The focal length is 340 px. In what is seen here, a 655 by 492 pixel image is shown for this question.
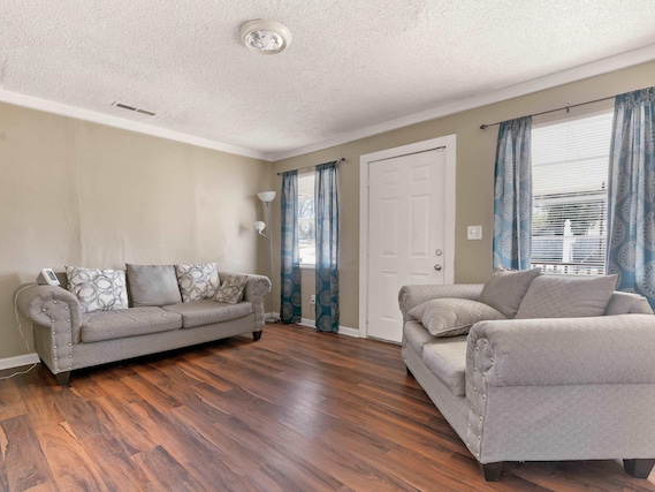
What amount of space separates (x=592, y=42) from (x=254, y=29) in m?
2.23

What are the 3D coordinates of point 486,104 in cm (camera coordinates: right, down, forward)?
(144, -128, 309)

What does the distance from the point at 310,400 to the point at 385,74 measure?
2541 mm

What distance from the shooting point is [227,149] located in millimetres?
4589

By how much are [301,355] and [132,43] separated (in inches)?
113

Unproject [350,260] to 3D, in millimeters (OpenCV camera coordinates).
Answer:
(281, 182, 4152)

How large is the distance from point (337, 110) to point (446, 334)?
2393 millimetres

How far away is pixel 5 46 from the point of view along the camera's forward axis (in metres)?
2.27

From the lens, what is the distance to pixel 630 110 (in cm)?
240

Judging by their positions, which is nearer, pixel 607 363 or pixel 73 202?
pixel 607 363

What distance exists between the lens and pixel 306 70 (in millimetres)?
2635

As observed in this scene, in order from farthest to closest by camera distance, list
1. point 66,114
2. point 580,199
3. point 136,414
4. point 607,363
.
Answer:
point 66,114 > point 580,199 > point 136,414 > point 607,363

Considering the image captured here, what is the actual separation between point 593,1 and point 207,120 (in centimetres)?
330

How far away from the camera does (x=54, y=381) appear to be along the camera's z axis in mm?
2658

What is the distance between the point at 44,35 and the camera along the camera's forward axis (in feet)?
7.04

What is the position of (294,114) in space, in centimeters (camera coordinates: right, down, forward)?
(-35, -136, 352)

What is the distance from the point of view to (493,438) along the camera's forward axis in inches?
59.3

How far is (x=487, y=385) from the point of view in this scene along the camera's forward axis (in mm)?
1469

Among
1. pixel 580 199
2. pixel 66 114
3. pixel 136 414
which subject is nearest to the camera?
pixel 136 414

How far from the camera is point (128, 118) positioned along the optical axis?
360cm

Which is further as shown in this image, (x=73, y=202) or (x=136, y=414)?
(x=73, y=202)

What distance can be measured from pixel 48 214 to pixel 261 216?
8.18 feet

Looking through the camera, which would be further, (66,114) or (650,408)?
(66,114)
